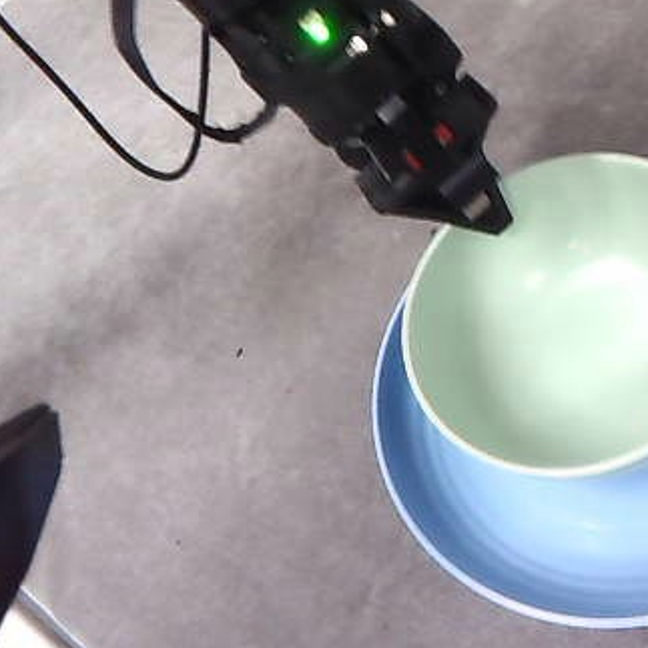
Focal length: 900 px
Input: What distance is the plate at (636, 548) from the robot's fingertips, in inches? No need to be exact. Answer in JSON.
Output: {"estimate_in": 10}
